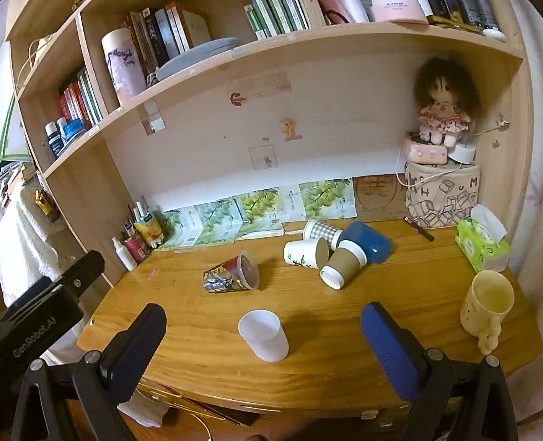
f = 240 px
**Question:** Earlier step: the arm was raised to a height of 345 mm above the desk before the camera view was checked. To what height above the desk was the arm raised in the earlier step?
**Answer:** 345 mm

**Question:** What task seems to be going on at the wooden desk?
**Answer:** The gripper seems to be about to pick up or sort the cups on the desk.

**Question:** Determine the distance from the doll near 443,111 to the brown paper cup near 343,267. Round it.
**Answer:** ~0.43 m.

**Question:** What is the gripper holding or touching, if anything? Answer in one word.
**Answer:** Nothing

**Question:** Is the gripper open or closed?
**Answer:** Wide open

